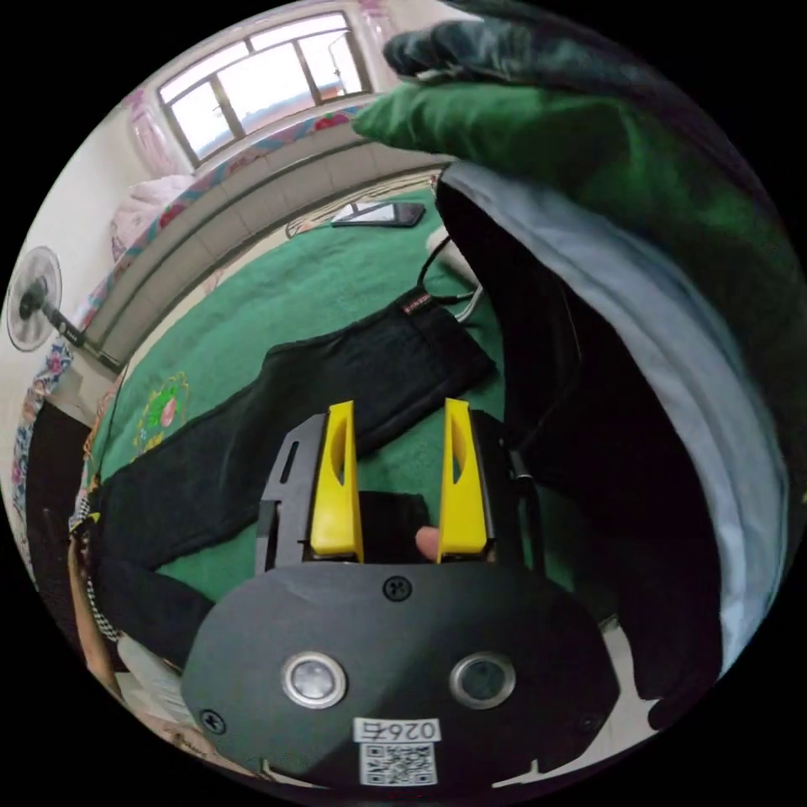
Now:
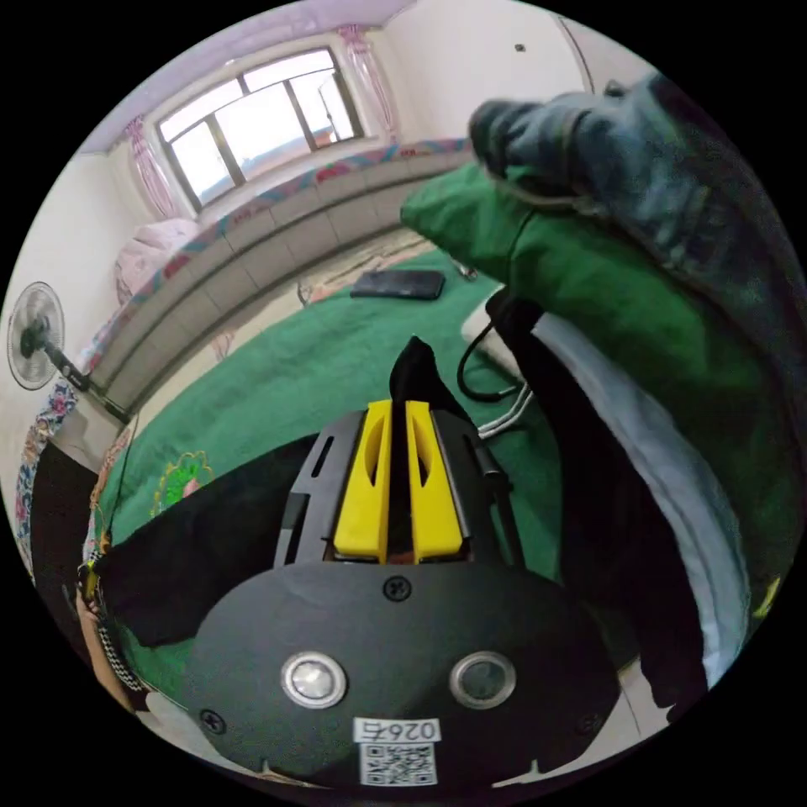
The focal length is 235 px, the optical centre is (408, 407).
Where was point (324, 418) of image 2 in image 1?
[289, 325]
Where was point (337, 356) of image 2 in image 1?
[311, 275]
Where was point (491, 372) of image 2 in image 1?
[451, 280]
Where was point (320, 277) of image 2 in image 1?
[309, 216]
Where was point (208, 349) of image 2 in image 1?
[198, 288]
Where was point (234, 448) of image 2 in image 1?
[208, 362]
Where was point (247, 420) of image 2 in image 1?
[223, 337]
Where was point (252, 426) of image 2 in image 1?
[227, 341]
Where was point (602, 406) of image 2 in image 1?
[499, 217]
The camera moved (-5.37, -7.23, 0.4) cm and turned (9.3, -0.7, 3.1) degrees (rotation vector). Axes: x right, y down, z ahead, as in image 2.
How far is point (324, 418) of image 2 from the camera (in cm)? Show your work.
Match in image 1: (289, 325)
Lens distortion: too large to triangulate
Estimated depth ≈ 30.9 cm
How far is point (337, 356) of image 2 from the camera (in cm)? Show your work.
Match in image 1: (311, 275)
Lens distortion: too large to triangulate
Estimated depth ≈ 37.4 cm
